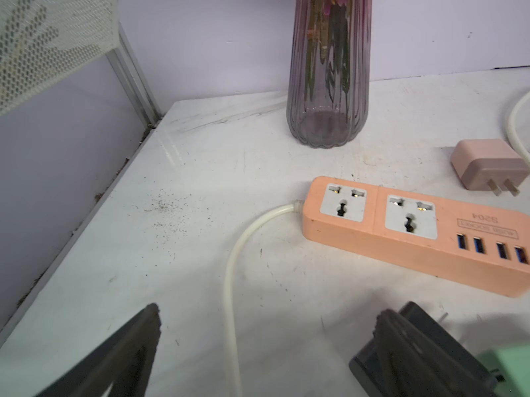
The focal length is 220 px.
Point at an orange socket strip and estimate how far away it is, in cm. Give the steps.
Pixel: (477, 245)
Edges: (420, 271), (440, 197)
Size in pixels = √((440 - 420)² + (271 - 197)²) = 77 px
True size ≈ 5.6 cm
Depth = focal length × true size / size in pixels = 220 × 5.6 / 77 = 16.0 cm
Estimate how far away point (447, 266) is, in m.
0.16
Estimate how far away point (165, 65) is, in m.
0.39
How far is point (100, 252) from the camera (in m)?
0.23
